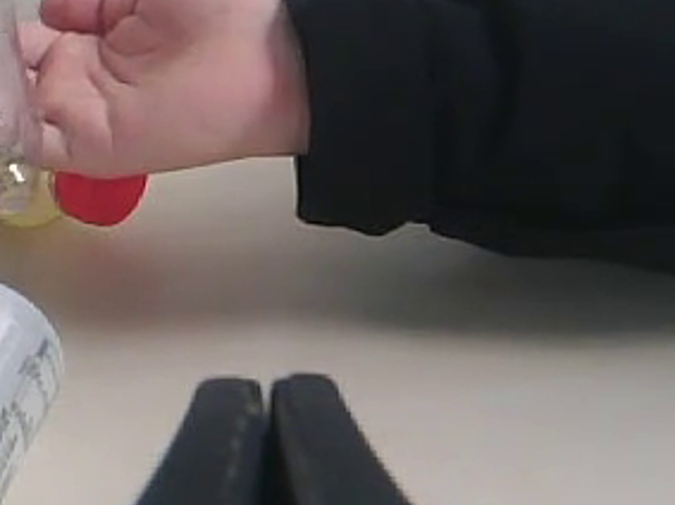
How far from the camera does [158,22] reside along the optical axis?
0.363m

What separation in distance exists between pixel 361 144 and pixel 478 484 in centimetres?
11.1

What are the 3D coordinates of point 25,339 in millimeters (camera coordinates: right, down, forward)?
(-82, 23, 309)

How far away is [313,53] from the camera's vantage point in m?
0.368

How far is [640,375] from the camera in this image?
1.372ft

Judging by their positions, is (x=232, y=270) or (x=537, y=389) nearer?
(x=537, y=389)

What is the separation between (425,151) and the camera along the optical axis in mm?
376

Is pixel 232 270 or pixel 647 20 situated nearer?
pixel 647 20

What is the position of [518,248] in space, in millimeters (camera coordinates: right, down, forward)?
(62, -2, 411)

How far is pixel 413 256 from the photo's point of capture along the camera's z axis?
0.473 metres

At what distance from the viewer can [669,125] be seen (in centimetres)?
37.7

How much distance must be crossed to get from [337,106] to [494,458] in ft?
0.401

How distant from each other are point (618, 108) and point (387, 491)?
0.299m

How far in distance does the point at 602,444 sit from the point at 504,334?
5.9 cm

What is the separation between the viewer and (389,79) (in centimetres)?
37.0

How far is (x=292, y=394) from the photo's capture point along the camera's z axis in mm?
113

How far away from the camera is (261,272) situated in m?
0.465

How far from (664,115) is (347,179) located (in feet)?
0.332

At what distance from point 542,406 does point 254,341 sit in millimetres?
103

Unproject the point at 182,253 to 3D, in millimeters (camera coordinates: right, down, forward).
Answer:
(-63, 1, 475)
